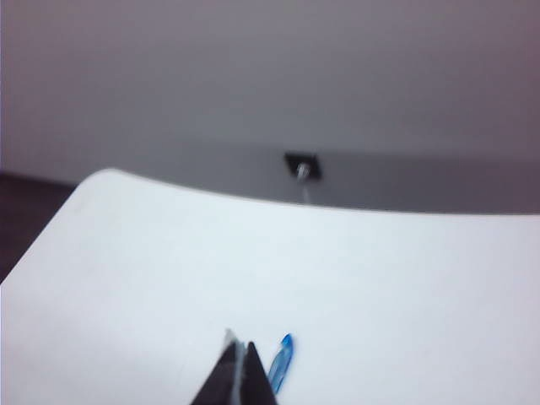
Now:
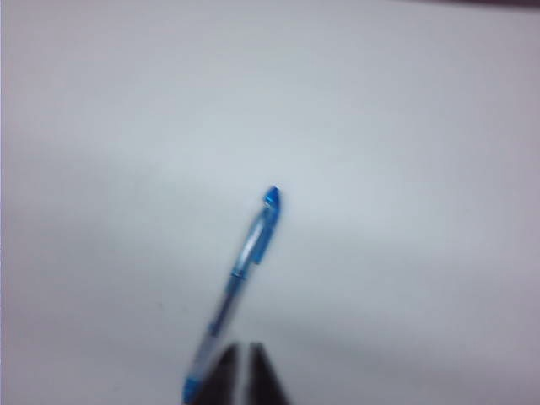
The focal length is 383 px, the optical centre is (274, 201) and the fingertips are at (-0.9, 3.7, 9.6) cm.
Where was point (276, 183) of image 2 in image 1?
[290, 332]
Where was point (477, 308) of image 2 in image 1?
out of view
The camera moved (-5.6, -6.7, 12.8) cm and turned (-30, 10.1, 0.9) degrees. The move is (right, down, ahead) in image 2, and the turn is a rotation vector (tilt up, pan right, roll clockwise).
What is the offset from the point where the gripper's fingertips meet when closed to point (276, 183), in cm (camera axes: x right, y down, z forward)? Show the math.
In image 1: (290, 332)
Lens distortion: small
With the camera's turn undone = (290, 332) rotated by (30, -10.1, -0.9) degrees = (222, 126)
Shift in y = 126 - 183 = -57 px
Pixels from centre = 126 - 201 = -75 px
Depth = (focal length * move down - pixels from centre * move ahead) / shift = (383 * (-6.7) - (-75) * 12.8) / (-57) = (-2566.1 - (-960)) / (-57) = -1606.1 / (-57) = 28.2 cm
Right of the camera = (x - centre x) * depth / focal length = (276 - 274) * 28.2 / 383 = 0.1 cm
Down from the camera = (y - centre y) * depth / focal length = (183 - 201) * 28.2 / 383 = -1.3 cm
From the fingertips = (right, down, depth) - fingertips = (0.1, -1.3, 28.2) - (-0.9, 3.7, 9.6) = (1.0, -5.0, 18.6) cm
Between the fingers? no
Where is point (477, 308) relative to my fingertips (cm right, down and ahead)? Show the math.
In image 1: out of view, so can't triangulate
Depth by eye: about 24.1 cm
Right of the camera: about 12.6 cm
Down from the camera: about 6.7 cm
From the fingertips = (right, down, depth) - fingertips = (12.6, 6.7, 24.1) - (-0.9, 3.7, 9.6) = (13.5, 3.0, 14.5) cm
Between the fingers? no
